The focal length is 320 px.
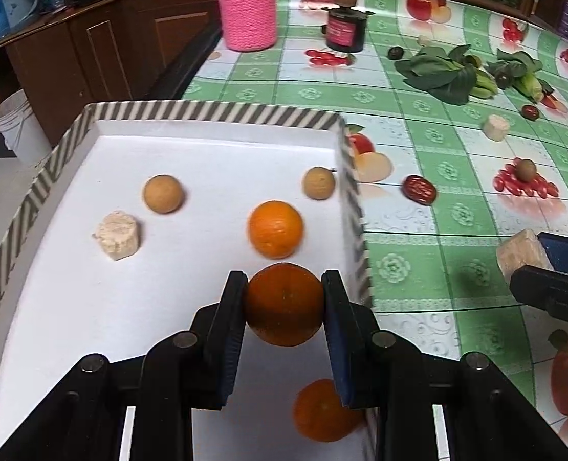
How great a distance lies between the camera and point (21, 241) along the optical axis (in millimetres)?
158

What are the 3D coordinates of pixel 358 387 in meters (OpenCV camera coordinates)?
(0.018, 0.040, 0.071)

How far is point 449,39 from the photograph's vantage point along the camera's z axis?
0.431 m

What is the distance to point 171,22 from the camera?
1.007 meters

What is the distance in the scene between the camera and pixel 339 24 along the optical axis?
1.151 ft

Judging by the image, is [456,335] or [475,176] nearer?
[456,335]

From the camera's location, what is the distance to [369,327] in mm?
91

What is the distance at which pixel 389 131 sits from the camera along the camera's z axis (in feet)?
0.915

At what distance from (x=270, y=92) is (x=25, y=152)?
170.6 centimetres

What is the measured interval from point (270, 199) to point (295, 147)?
58mm

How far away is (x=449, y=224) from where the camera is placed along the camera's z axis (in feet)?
0.712

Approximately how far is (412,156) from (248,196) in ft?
0.492

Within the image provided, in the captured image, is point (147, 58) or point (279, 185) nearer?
point (279, 185)

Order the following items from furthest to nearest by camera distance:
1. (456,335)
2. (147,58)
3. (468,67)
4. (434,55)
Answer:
(147,58), (434,55), (468,67), (456,335)

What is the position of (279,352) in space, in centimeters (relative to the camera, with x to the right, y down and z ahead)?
(-0.3, 6.7, 16.2)

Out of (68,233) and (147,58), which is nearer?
(68,233)

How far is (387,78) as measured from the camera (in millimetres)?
339

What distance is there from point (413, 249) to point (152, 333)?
175mm

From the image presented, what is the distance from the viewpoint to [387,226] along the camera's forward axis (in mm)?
217

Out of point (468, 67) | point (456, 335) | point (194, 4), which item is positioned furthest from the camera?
point (194, 4)

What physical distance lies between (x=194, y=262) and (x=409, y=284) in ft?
0.447

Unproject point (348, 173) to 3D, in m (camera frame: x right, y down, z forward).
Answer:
(0.044, -0.038, 0.207)

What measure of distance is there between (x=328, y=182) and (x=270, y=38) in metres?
0.284
